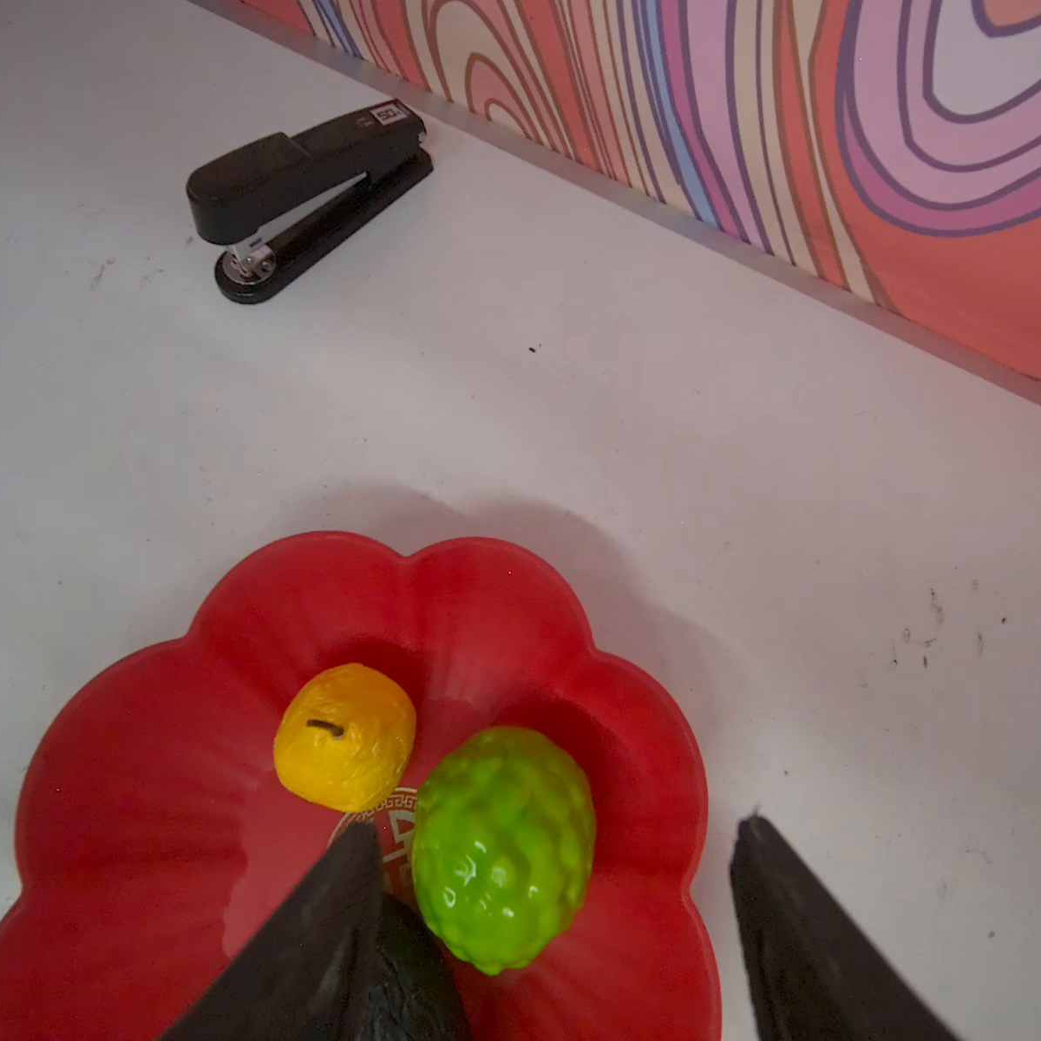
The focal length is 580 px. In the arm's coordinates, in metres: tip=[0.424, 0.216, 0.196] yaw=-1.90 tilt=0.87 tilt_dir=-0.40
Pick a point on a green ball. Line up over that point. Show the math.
Green ball: at (500, 848)
Where the gripper would land: (523, 815)
Error right in the image: about -0.008 m
Error up in the image: about -0.009 m
Image right, in the arm's axes = (cos(yaw), sin(yaw)) = (cos(-1.90), sin(-1.90)) = (-0.323, -0.946)
Image up, in the arm's axes = (-sin(yaw), cos(yaw)) = (0.946, -0.323)
Move = error right * image right + error up * image up = -0.008 * (-0.323, -0.946) + (-0.009) * (0.946, -0.323) = (-0.006, 0.010) m
Target = tip + move = (0.424, 0.216) + (-0.006, 0.010) = (0.418, 0.226) m
Length of the move = sqrt((-0.006)^2 + 0.010^2) = 0.012 m
Lined up to begin with (within 0.02 m)? 0.012 < 0.02, so yes
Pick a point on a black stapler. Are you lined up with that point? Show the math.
Black stapler: at (307, 194)
Where the gripper would land: (523, 815)
Error right in the image: about -0.124 m
Error up in the image: about 0.292 m
Image right, in the arm's axes = (cos(yaw), sin(yaw)) = (cos(-1.90), sin(-1.90)) = (-0.323, -0.946)
Image up, in the arm's axes = (-sin(yaw), cos(yaw)) = (0.946, -0.323)
Move = error right * image right + error up * image up = -0.124 * (-0.323, -0.946) + 0.292 * (0.946, -0.323) = (0.316, 0.023) m
Target = tip + move = (0.424, 0.216) + (0.316, 0.023) = (0.740, 0.239) m
Length of the move = sqrt(0.316^2 + 0.023^2) = 0.317 m
Lined up (within 0.02 m)? 0.317 >= 0.02, so no
